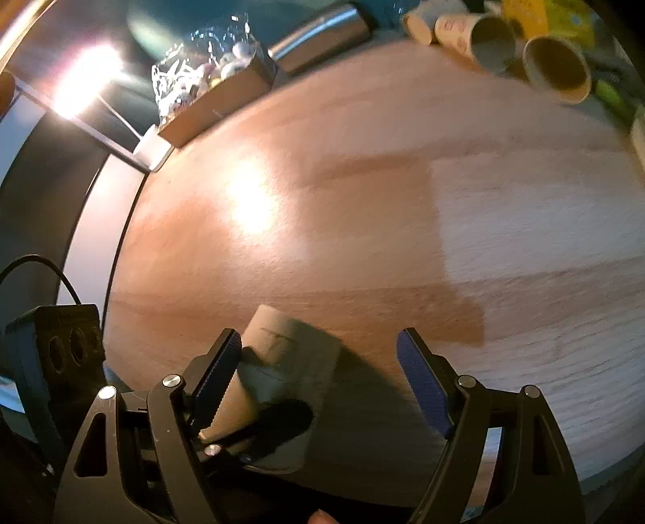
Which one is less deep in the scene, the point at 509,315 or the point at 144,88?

The point at 509,315

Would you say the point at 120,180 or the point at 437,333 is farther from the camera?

The point at 120,180

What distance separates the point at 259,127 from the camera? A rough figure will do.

Approximately 12 in

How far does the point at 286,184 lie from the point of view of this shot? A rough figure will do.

Approximately 9 in

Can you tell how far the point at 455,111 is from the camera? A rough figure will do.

Approximately 7 in

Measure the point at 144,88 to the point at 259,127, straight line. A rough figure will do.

Approximately 14 in

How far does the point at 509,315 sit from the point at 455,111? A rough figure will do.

Approximately 7 in

